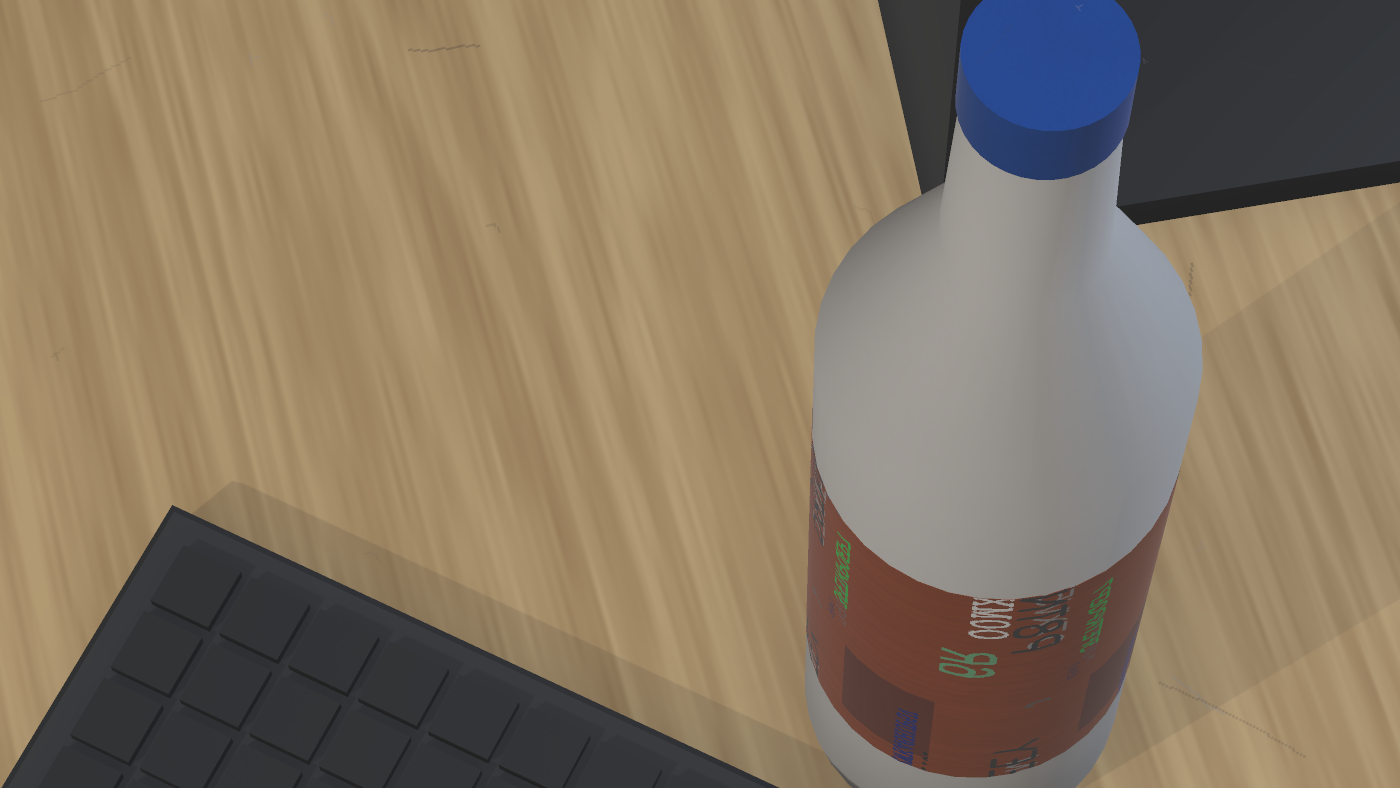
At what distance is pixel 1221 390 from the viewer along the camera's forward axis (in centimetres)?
90.2

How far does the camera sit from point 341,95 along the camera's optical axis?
37.07 inches

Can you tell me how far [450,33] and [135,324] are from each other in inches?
4.55

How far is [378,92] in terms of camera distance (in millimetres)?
942

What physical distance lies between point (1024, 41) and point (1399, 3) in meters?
0.362

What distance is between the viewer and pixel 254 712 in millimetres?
855

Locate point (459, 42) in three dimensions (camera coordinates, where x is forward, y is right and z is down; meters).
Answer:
(0.948, -0.064, -0.093)

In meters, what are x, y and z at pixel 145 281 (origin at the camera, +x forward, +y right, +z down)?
(0.920, -0.142, -0.029)

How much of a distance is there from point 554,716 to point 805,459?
0.314 ft

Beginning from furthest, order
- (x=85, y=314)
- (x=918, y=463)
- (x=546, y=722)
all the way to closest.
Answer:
(x=85, y=314) > (x=546, y=722) > (x=918, y=463)

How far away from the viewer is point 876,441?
68.5 centimetres

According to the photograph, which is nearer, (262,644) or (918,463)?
(918,463)

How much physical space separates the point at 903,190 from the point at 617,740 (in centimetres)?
17.1

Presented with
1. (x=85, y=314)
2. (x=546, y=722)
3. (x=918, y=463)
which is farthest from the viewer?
(x=85, y=314)

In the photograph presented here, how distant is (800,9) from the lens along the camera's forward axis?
0.950 metres

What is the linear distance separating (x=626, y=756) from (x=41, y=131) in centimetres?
23.8

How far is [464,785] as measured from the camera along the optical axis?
0.843 m

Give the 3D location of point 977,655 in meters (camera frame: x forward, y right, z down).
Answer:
(0.747, 0.058, 0.054)

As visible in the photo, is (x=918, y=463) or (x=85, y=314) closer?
(x=918, y=463)

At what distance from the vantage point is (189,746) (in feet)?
2.783

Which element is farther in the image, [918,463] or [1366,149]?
[1366,149]

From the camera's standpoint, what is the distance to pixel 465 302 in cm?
91.5

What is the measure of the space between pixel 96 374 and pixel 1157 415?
12.99 inches
